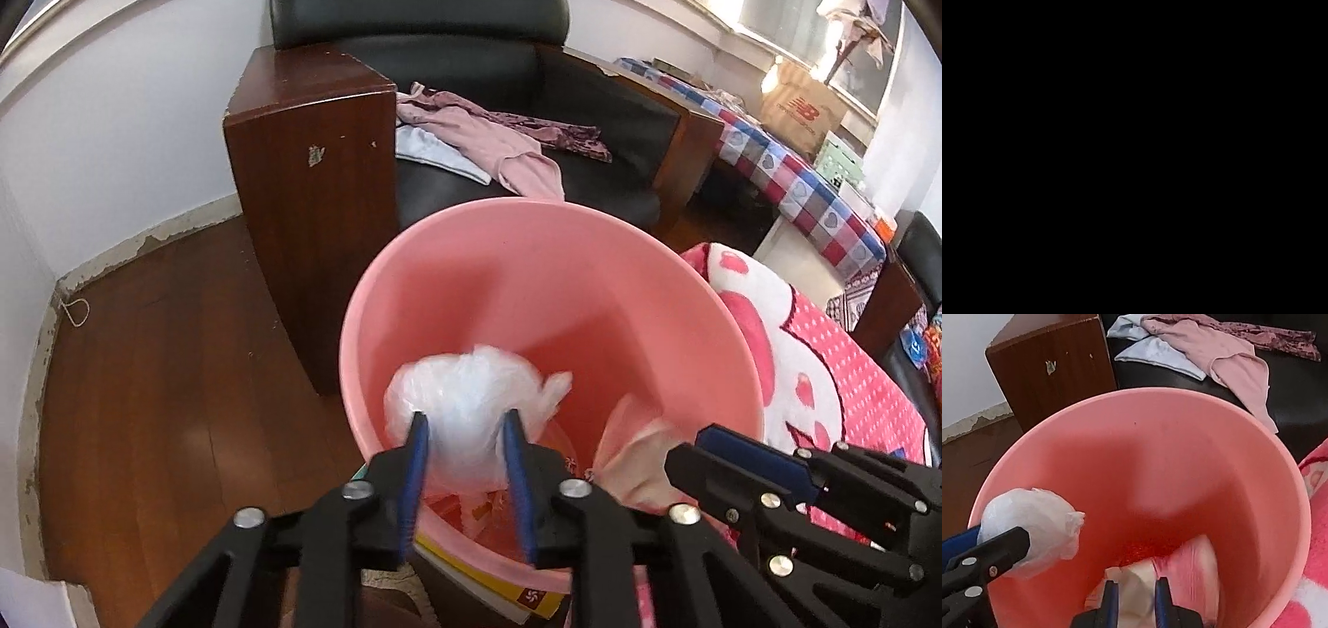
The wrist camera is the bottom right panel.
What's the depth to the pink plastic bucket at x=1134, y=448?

approximately 10.9 in

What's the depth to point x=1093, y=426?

approximately 10.1 in

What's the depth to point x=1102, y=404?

approximately 9.7 in

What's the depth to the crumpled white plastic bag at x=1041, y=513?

approximately 6.2 in

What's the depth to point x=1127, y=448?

approximately 10.8 in

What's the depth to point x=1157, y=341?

approximately 24.3 in

